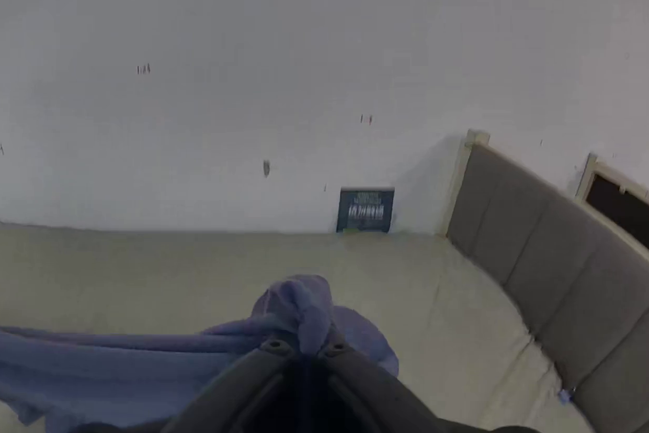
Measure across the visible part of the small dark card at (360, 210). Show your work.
Real size ≈ 17.7 cm
Opposite edges: (338, 210), (392, 210)
Size in the image = 392 - 338 = 54 px
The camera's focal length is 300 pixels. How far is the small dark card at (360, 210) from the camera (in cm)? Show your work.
Distance = focal length · real size / size in the image = 300 · 17.7 / 54 = 98.3 cm
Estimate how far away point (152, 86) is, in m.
0.673
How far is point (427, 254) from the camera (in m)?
0.793
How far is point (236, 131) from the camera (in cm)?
76.6
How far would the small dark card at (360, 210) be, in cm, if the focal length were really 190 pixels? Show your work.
Distance = focal length · real size / size in the image = 190 · 17.7 / 54 = 62.3 cm
